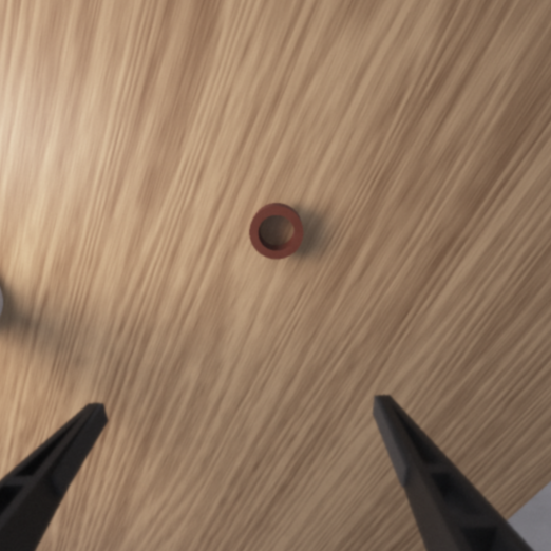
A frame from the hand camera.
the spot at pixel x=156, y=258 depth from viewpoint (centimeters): 32.6
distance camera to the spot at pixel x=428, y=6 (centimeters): 25.2
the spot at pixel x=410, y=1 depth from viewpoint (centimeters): 25.1
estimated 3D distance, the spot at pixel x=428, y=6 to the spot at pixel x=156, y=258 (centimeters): 30.0
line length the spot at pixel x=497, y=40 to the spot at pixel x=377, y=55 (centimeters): 9.0
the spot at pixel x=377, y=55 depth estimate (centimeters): 26.4
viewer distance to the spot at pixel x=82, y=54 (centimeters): 26.8
